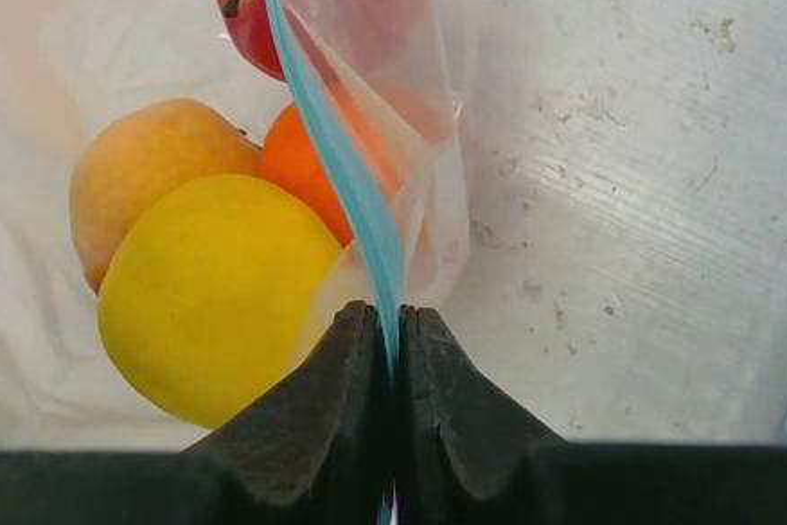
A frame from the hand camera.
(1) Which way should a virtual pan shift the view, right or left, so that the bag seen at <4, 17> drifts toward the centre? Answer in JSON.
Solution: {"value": "left"}
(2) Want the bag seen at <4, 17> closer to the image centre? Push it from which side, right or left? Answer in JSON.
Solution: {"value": "left"}
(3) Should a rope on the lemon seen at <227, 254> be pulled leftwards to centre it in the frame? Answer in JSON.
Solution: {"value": "no"}
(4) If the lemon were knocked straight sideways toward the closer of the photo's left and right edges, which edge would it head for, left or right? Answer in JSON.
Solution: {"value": "left"}
